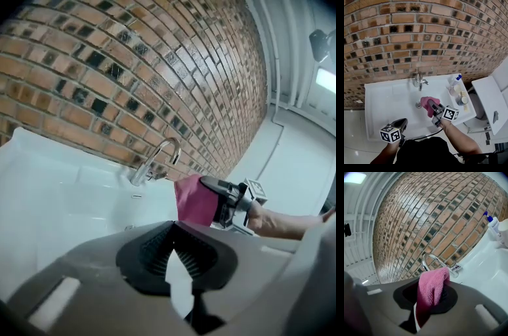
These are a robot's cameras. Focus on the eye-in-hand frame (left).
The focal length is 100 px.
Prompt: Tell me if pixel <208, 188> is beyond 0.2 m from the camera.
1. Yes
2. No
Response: 1

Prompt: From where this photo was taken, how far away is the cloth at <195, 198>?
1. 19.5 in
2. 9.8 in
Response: 2

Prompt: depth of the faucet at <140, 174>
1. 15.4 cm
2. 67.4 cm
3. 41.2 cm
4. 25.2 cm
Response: 3

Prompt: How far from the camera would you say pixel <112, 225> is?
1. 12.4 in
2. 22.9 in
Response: 1

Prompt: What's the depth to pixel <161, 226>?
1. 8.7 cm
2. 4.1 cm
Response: 1

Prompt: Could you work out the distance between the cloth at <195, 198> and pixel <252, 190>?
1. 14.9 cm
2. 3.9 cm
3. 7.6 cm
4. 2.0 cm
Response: 1

